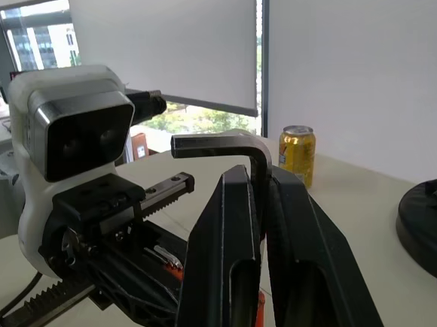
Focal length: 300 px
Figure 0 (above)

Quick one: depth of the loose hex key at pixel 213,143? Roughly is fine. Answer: 3 in.
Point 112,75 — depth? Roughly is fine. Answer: 6 in.
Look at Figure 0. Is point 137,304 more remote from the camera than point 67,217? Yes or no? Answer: No.
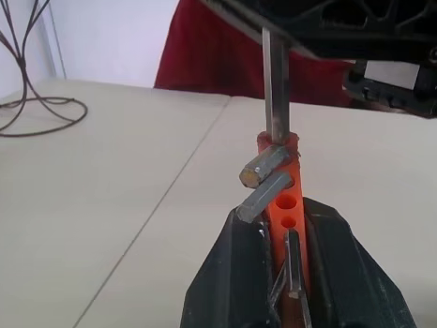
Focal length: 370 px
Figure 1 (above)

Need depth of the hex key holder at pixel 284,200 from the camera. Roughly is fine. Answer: 3 in.
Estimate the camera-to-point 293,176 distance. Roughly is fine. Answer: 3 in.
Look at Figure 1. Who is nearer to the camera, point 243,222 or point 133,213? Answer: Point 243,222.
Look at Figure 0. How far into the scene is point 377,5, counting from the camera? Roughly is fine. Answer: 25 in.
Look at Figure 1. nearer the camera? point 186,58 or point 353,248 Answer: Point 353,248.
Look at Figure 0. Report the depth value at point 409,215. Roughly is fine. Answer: 16 in.
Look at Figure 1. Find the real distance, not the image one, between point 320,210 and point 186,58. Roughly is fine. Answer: 32 in.
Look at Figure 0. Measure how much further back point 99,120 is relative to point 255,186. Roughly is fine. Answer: 2 in.
